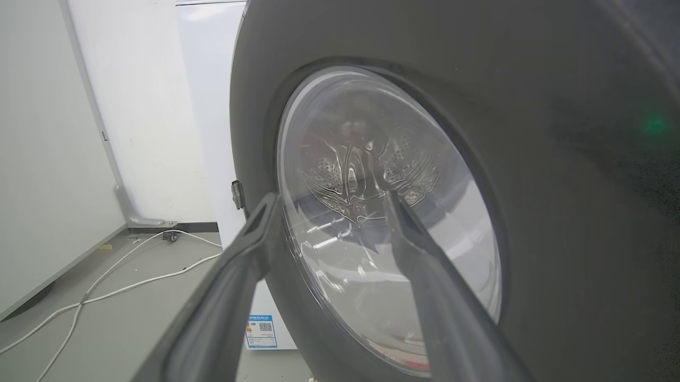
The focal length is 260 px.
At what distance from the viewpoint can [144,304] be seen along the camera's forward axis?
0.805 m

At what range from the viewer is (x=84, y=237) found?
0.932m

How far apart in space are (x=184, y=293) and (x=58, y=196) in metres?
0.545

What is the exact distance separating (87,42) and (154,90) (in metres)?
0.278

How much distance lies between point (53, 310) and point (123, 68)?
0.856 meters

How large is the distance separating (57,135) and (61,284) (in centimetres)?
53.2

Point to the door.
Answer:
(558, 185)

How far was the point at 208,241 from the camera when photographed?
3.695ft

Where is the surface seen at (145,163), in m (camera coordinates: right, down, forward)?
(-0.802, -0.085, 1.074)

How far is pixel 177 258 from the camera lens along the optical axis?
1.016 metres

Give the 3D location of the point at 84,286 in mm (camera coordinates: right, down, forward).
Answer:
(-887, 361, 874)

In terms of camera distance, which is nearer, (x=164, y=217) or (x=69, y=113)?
(x=69, y=113)

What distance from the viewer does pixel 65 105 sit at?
0.868 m

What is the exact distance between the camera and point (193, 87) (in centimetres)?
39.5

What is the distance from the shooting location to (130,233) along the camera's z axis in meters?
1.173

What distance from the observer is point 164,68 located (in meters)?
0.939

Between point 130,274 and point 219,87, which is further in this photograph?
point 130,274

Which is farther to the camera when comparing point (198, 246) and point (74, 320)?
point (198, 246)

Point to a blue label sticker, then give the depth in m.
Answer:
(261, 332), 0.598 m
